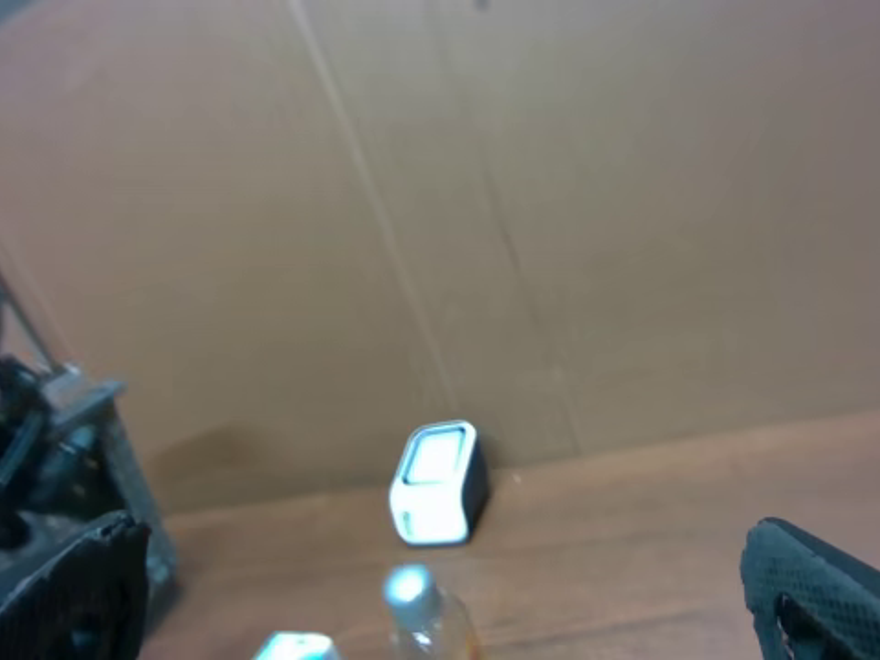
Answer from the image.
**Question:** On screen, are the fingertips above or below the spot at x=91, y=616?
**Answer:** above

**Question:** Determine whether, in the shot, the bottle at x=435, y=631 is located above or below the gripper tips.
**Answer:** below

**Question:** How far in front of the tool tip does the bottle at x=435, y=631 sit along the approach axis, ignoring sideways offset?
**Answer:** 18.2 centimetres

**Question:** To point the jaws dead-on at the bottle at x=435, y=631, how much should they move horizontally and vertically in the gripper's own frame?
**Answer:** 1.7 centimetres left / 25.0 centimetres down

